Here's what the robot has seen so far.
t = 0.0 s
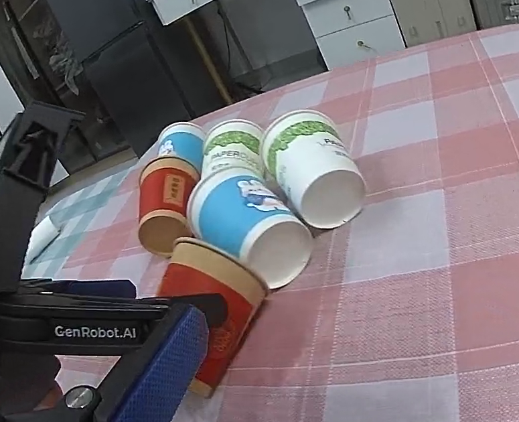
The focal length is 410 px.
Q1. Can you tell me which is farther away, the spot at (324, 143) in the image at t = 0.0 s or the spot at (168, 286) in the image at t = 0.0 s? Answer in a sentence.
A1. That's the spot at (324, 143) in the image at t = 0.0 s.

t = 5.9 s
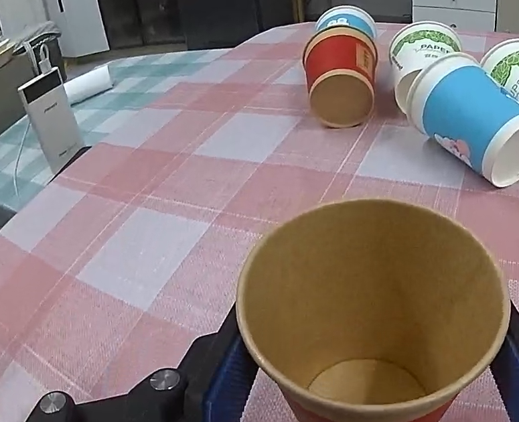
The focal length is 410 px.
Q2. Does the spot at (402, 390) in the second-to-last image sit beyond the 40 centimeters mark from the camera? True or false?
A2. False

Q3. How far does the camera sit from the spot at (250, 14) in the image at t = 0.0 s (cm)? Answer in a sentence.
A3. The depth is 205.0 centimeters.

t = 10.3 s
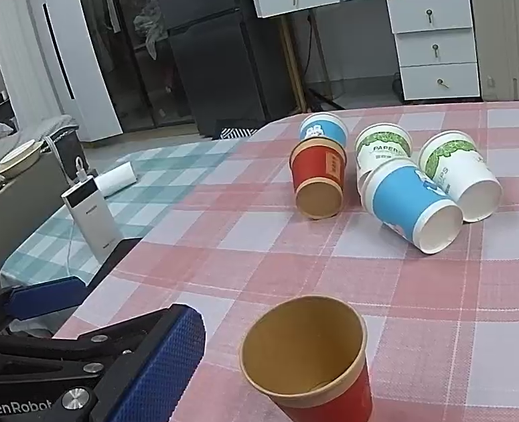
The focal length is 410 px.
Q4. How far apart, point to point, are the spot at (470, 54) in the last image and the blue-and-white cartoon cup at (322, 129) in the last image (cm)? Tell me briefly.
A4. Just about 129.9 centimeters.

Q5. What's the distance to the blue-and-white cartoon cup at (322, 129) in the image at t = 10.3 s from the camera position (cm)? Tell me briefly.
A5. About 54.6 centimeters.

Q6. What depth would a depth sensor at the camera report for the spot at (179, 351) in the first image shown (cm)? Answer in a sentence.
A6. The camera is 10.3 centimeters from the spot at (179, 351) in the first image shown.

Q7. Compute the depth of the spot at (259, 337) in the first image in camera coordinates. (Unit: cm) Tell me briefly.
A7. 27.0 centimeters from the camera.

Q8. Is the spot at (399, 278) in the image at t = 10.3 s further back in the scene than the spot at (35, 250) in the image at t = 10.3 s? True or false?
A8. False

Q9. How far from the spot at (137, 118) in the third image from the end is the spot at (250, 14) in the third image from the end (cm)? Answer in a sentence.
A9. They're about 81.7 centimeters apart.

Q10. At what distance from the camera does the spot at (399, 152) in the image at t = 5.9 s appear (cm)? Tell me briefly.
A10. Looks like 29.7 centimeters.

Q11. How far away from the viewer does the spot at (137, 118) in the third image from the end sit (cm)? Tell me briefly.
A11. Maybe 212.7 centimeters.

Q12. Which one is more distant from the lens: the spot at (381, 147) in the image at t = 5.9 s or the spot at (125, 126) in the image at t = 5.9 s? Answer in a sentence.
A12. The spot at (125, 126) in the image at t = 5.9 s lies farther out.

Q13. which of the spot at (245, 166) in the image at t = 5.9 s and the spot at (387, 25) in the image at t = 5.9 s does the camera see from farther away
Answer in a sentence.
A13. I think the spot at (387, 25) in the image at t = 5.9 s.

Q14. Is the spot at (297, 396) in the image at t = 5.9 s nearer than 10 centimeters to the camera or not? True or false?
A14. True

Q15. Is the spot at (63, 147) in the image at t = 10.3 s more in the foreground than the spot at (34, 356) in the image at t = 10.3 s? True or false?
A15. False

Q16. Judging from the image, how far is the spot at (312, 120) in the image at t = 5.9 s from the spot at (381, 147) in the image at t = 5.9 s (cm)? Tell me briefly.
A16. Just about 7.9 centimeters.

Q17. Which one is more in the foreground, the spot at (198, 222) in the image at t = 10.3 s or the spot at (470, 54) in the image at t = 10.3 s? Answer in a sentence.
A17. The spot at (198, 222) in the image at t = 10.3 s is nearer the lens.

